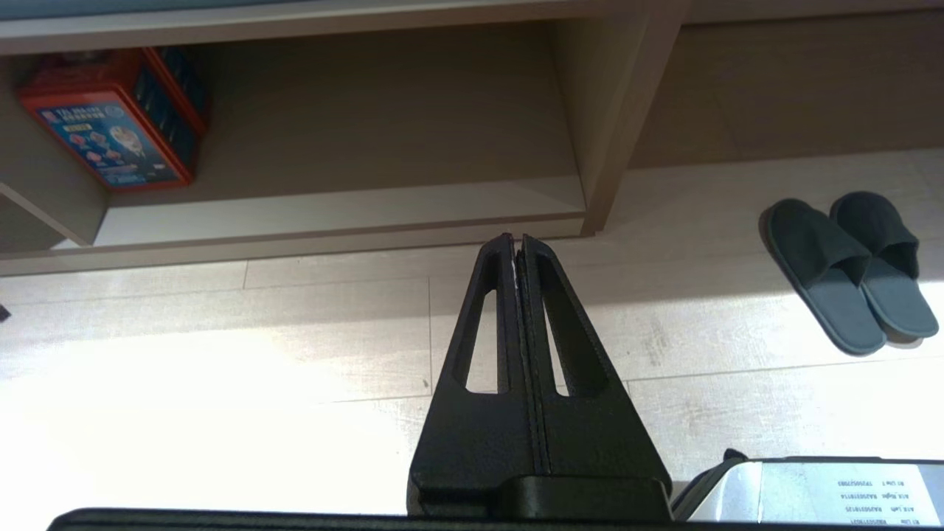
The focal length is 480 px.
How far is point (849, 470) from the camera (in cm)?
41.6
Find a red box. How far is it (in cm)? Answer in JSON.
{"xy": [96, 98], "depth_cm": 63.9}
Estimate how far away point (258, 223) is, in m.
0.760
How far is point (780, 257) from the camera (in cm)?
78.8
